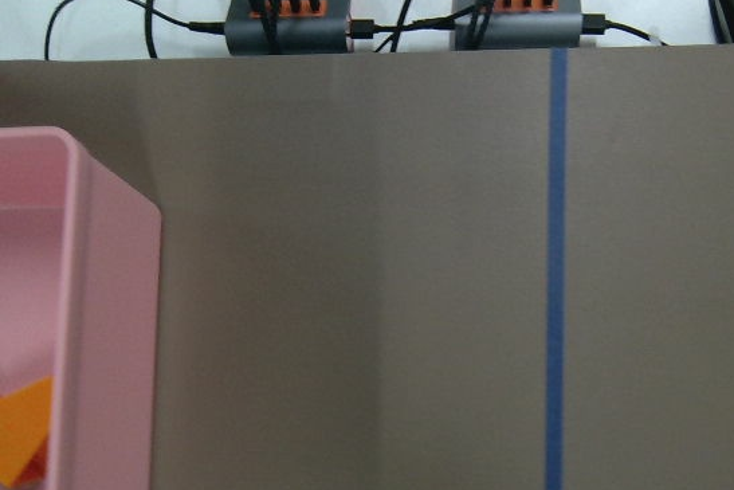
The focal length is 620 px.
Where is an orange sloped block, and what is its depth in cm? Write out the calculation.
Position in the image: (24, 408)
Edge pixels: (26, 388), (26, 482)
Span in pixels = 482 − 388 = 94 px
Real span ≈ 5.3 cm
Distance from the camera = focal length × real span / span in pixels = 620 × 5.3 / 94 = 35.0 cm
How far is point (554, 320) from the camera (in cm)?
36.1
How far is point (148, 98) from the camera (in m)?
0.391
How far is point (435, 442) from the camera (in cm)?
35.7
